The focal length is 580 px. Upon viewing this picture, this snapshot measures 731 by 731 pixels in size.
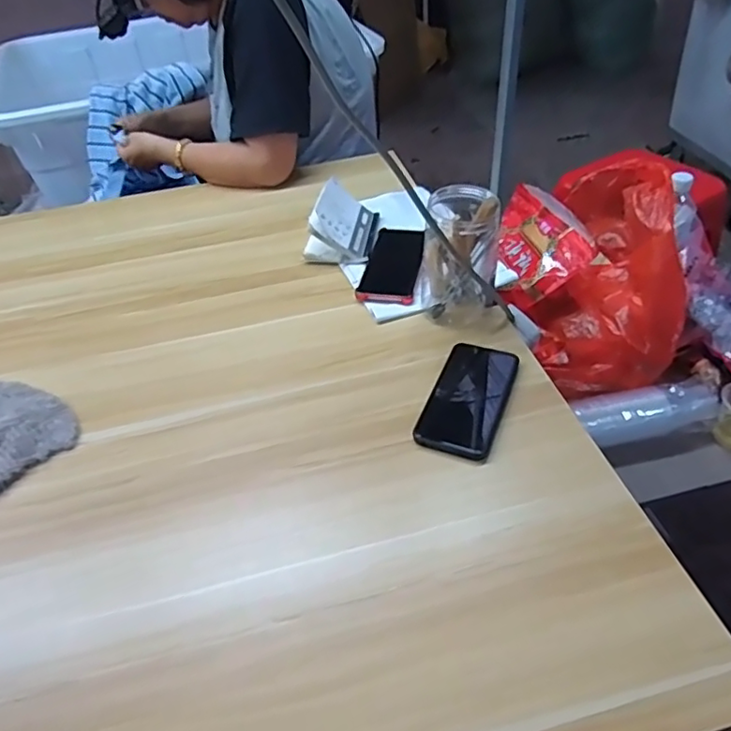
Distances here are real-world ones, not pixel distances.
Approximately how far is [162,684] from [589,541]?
1.202ft

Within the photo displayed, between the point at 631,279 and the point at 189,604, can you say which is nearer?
the point at 189,604

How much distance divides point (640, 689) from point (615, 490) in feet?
0.562

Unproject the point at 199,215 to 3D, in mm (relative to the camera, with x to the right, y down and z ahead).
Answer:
(-268, -243, 931)

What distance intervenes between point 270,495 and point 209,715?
18.5 cm

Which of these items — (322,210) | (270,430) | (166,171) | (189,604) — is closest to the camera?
(189,604)

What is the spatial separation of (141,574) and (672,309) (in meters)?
0.708

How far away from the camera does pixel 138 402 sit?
0.661 meters

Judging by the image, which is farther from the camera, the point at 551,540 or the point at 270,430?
the point at 270,430

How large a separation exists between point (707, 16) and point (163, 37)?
1.666 metres

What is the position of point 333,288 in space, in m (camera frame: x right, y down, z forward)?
(-0.044, -0.105, 0.787)

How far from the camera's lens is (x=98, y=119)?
1208mm

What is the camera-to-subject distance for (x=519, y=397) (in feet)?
2.058

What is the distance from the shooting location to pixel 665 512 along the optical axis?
1165 millimetres

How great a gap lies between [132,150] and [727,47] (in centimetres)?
180.3

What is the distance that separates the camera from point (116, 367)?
70.2cm

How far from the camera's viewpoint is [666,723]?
0.396m

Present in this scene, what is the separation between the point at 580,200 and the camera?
0.881 meters

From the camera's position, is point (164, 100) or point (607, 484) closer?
point (607, 484)

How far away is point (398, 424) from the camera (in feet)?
1.988

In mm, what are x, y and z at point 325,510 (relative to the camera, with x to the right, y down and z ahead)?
(-37, 136, 540)

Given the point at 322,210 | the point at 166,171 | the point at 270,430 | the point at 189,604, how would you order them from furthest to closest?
the point at 166,171
the point at 322,210
the point at 270,430
the point at 189,604

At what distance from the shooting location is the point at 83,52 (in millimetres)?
1662
